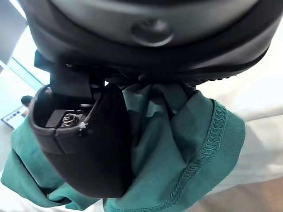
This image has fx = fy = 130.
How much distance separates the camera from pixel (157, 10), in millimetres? About 39 mm.
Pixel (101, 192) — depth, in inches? 2.5 in from the camera.
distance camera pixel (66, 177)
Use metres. It's about 0.056 m away.
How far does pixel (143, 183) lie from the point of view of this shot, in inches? Its depth is about 2.8 in.
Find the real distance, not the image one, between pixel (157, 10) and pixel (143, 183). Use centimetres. Close to 7.5 cm.
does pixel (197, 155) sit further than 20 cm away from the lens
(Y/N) N
